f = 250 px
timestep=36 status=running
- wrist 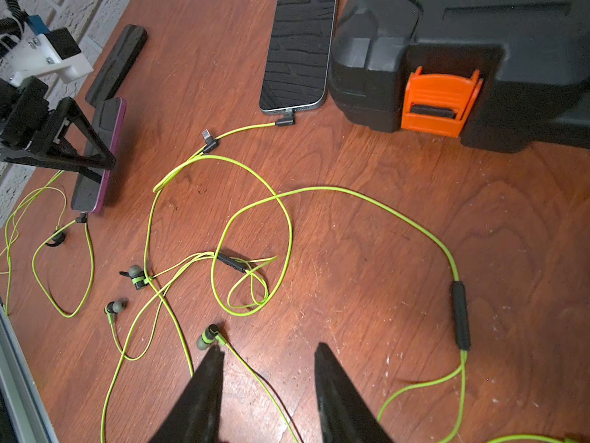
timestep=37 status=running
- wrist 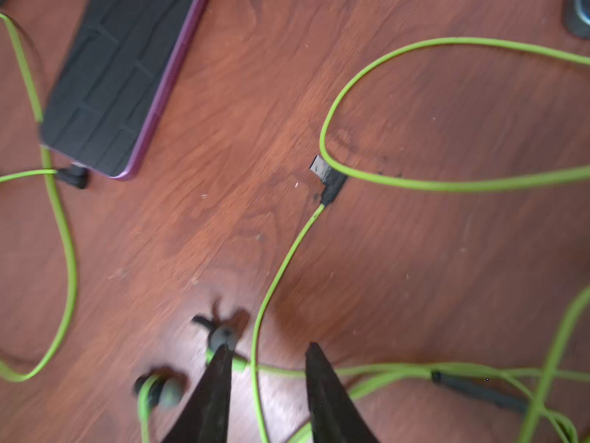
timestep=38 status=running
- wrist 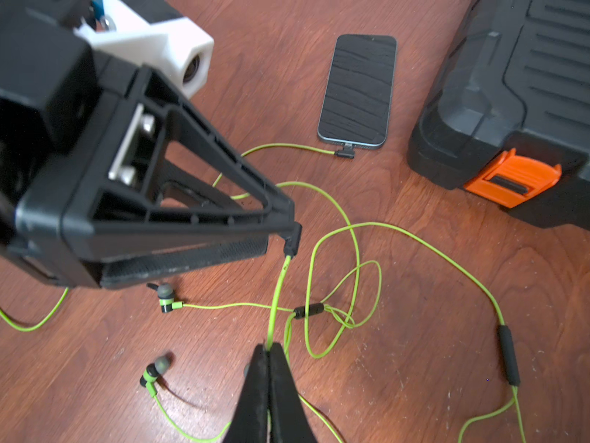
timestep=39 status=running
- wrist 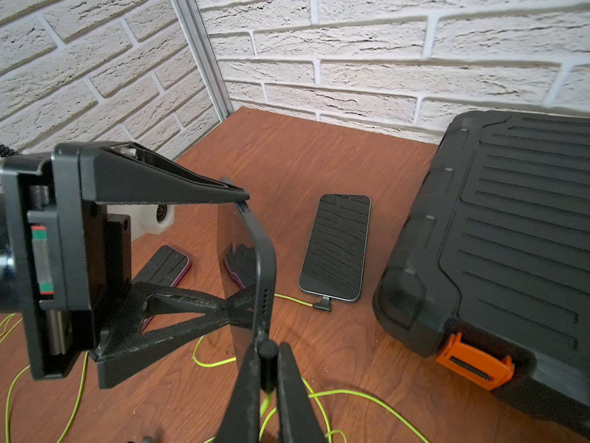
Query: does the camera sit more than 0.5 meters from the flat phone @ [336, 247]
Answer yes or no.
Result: No
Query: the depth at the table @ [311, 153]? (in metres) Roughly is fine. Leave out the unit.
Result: 0.46
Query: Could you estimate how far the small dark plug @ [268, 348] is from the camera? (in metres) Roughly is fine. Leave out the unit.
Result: 0.09
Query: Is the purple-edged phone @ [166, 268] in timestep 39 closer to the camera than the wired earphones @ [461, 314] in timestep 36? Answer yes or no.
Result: No
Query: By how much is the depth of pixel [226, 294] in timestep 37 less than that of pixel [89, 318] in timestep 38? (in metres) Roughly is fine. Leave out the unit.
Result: 0.08
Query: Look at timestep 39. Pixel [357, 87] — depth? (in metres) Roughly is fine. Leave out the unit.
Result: 0.43
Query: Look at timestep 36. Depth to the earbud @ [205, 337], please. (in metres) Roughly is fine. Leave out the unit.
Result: 0.20
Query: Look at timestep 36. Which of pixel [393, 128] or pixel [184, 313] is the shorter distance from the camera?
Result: pixel [393, 128]
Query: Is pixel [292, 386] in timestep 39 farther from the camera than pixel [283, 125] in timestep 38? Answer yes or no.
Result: No
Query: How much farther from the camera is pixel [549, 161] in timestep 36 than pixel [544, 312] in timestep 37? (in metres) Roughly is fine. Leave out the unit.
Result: 0.05
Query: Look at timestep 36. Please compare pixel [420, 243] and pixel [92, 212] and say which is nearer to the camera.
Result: pixel [420, 243]
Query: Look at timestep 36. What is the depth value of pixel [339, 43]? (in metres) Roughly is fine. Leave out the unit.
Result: 0.16
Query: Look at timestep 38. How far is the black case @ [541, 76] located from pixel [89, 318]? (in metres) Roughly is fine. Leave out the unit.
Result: 0.40
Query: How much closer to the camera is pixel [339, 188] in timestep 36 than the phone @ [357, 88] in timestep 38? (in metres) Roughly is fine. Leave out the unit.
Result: 0.07
